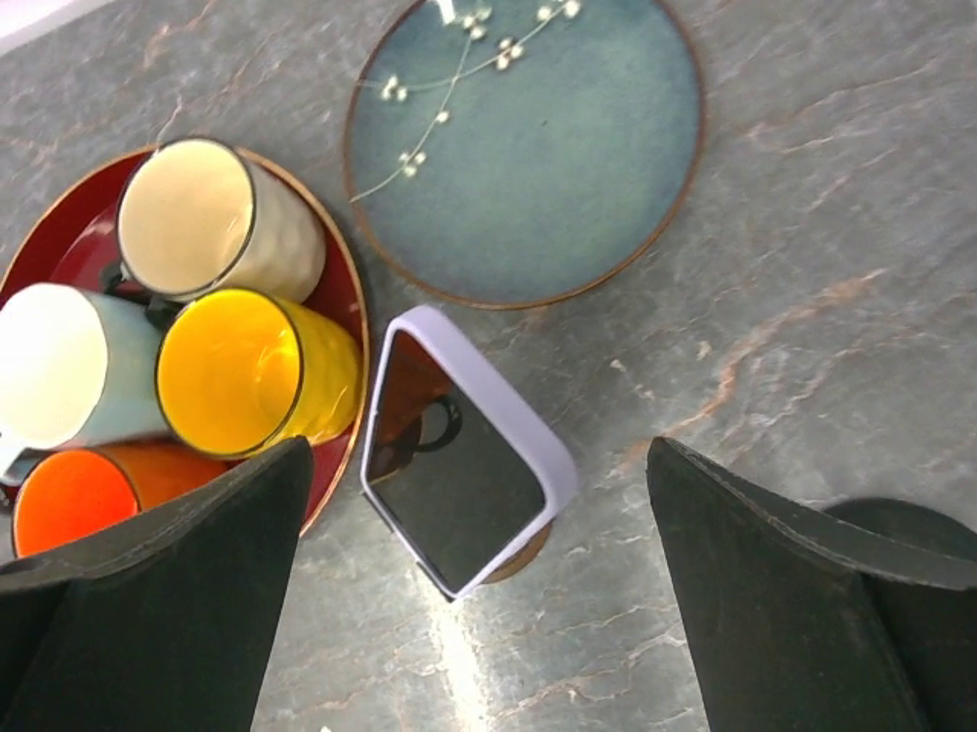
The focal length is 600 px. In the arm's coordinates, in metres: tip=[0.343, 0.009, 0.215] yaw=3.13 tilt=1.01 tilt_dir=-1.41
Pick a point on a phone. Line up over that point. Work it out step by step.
Phone: pixel (466, 473)
Going straight down, the gripper lands at: (495, 449)
Offset right in the picture ≈ -0.016 m
Offset up in the picture ≈ -0.008 m
Picture right, in the arm's axes = (cos(yaw), sin(yaw)) = (cos(3.13), sin(3.13)) = (-1.000, 0.012)
Picture up, in the arm's axes = (-sin(yaw), cos(yaw)) = (-0.012, -1.000)
Move = offset right × picture right + offset up × picture up = -0.016 × (-1.000, 0.012) + (-0.008) × (-0.012, -1.000) = (0.016, 0.008) m
Target = tip + move = (0.343, 0.009) + (0.016, 0.008) = (0.359, 0.017) m
Length of the move = √(0.016² + 0.008²) = 0.018 m
Already lined up (within 0.02 m)? 0.018 < 0.02, so yes
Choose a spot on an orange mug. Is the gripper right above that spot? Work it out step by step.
Orange mug: pixel (80, 491)
Going straight down, the gripper lands at: (495, 449)
Offset right in the picture ≈ -0.254 m
Offset up in the picture ≈ -0.024 m
Picture right, in the arm's axes = (cos(yaw), sin(yaw)) = (cos(3.13), sin(3.13)) = (-1.000, 0.012)
Picture up, in the arm's axes = (-sin(yaw), cos(yaw)) = (-0.012, -1.000)
Move = offset right × picture right + offset up × picture up = -0.254 × (-1.000, 0.012) + (-0.024) × (-0.012, -1.000) = (0.254, 0.021) m
Target = tip + move = (0.343, 0.009) + (0.254, 0.021) = (0.597, 0.030) m
Length of the move = √(0.254² + 0.021²) = 0.255 m
Lined up (within 0.02 m)? 0.255 ≥ 0.02, so no
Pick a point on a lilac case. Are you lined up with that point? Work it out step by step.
Lilac case: pixel (469, 369)
Going straight down, the gripper lands at: (495, 449)
Offset right in the picture ≈ -0.006 m
Offset up in the picture ≈ 0.022 m
Picture right, in the arm's axes = (cos(yaw), sin(yaw)) = (cos(3.13), sin(3.13)) = (-1.000, 0.012)
Picture up, in the arm's axes = (-sin(yaw), cos(yaw)) = (-0.012, -1.000)
Move = offset right × picture right + offset up × picture up = -0.006 × (-1.000, 0.012) + 0.022 × (-0.012, -1.000) = (0.006, -0.022) m
Target = tip + move = (0.343, 0.009) + (0.006, -0.022) = (0.349, -0.013) m
Length of the move = √(0.006² + (-0.022)²) = 0.023 m
Lined up (within 0.02 m)? 0.023 ≥ 0.02, so no
